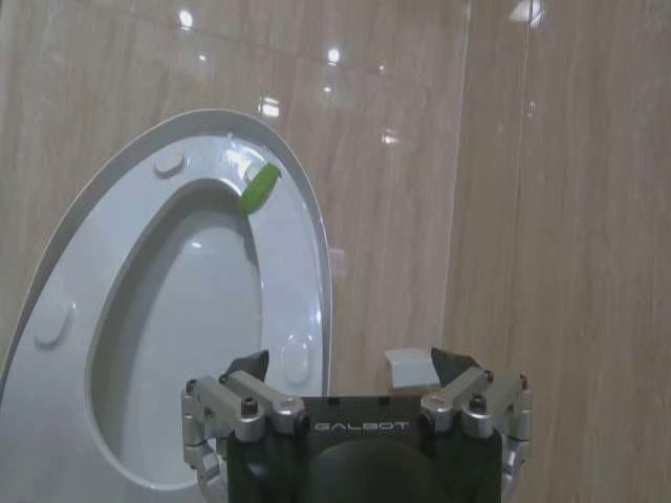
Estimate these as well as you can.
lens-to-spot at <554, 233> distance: 469 mm
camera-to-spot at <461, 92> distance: 824 mm
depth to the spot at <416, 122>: 810 mm
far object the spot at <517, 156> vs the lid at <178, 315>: the spot at <517, 156>
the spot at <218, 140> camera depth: 503 mm
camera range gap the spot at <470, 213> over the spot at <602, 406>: 366 mm
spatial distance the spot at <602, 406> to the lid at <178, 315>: 535 mm
